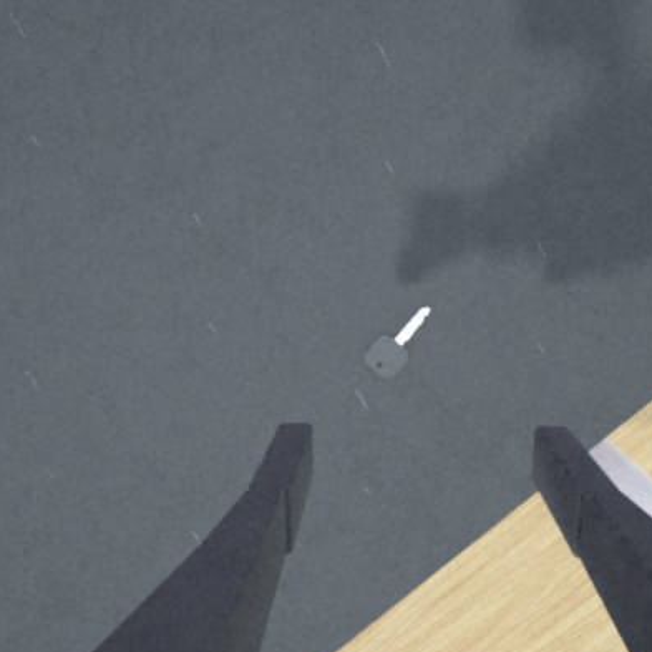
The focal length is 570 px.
Quick one: fingertip distance to the key? (in millimeters) No need to be exact. Digits only.
=> 228
Quick one: fingertip distance to the point at (428, 277)? (in millimeters) No need to be exact. Digits only.
=> 234
Quick one: fingertip distance to the point at (330, 30)? (in millimeters) No need to be exact. Digits only.
=> 300
Quick one: fingertip distance to the point at (360, 535)? (in millimeters) No need to be exact. Digits only.
=> 281
